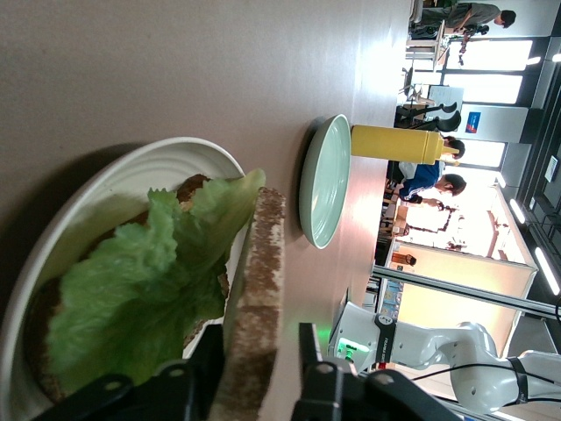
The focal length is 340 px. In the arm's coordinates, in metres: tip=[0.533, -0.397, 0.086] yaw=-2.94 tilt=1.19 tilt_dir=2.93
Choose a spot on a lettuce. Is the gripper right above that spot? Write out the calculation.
Lettuce: pixel (145, 281)
Going straight down, the gripper lands at: (175, 313)
Gap right in the image ≈ -0.013 m
Gap up in the image ≈ 0.031 m
Image right, in the arm's axes = (cos(yaw), sin(yaw)) = (cos(-2.94), sin(-2.94)) = (-0.980, -0.200)
Image up, in the arm's axes = (-sin(yaw), cos(yaw)) = (0.200, -0.980)
Move = gap right × image right + gap up × image up = -0.013 × (-0.980, -0.200) + 0.031 × (0.200, -0.980) = (0.019, -0.028) m
New position = tip + move = (0.533, -0.397) + (0.019, -0.028) = (0.552, -0.425) m
Distance to move = √(0.019² + (-0.028)²) = 0.034 m
Lined up (within 0.02 m)? 0.034 ≥ 0.02, so no
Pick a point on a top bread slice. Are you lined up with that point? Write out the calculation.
Top bread slice: pixel (253, 307)
Going straight down, the gripper lands at: (175, 313)
Gap right in the image ≈ -0.018 m (measured in the arm's xy plane; from this camera angle, the point appears right of the landing spot)
Gap up in the image ≈ 0.041 m
Image right, in the arm's axes = (cos(yaw), sin(yaw)) = (cos(-2.94), sin(-2.94)) = (-0.980, -0.200)
Image up, in the arm's axes = (-sin(yaw), cos(yaw)) = (0.200, -0.980)
Move = gap right × image right + gap up × image up = -0.018 × (-0.980, -0.200) + 0.041 × (0.200, -0.980) = (0.026, -0.037) m
New position = tip + move = (0.533, -0.397) + (0.026, -0.037) = (0.559, -0.434) m
Distance to move = √(0.026² + (-0.037)²) = 0.045 m
Lined up (within 0.02 m)? 0.045 ≥ 0.02, so no
